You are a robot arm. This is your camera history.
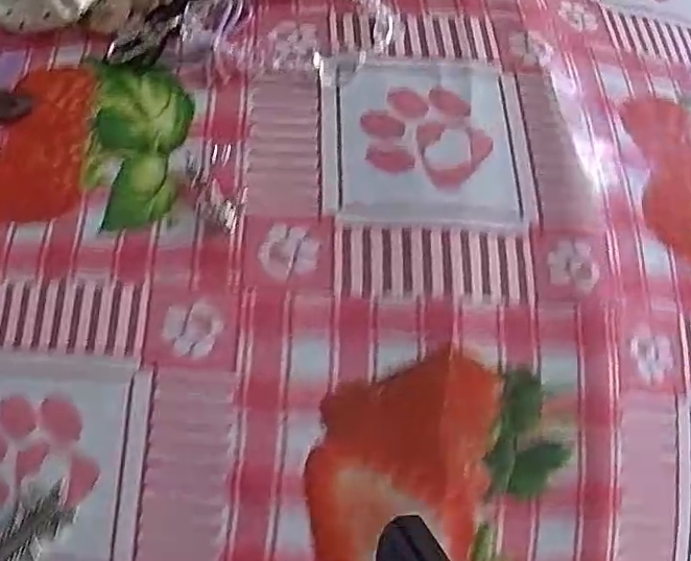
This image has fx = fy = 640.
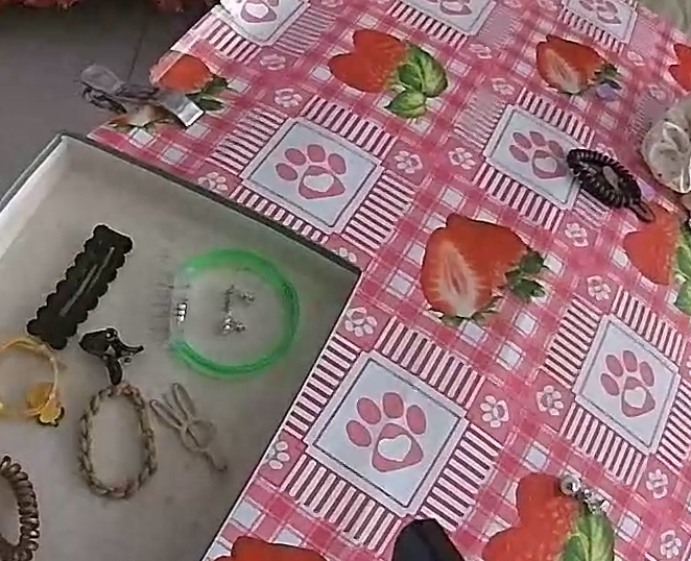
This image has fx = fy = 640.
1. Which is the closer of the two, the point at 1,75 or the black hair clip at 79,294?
the black hair clip at 79,294
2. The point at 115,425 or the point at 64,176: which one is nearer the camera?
the point at 115,425
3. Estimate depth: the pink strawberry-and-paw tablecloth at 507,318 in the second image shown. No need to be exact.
403mm
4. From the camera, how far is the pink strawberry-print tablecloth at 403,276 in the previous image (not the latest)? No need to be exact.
208mm
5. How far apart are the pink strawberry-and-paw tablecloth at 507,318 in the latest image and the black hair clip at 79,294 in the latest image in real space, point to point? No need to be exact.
264mm
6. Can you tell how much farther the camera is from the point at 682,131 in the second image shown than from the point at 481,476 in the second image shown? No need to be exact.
118mm
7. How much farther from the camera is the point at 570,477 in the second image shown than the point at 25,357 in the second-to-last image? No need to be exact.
169mm
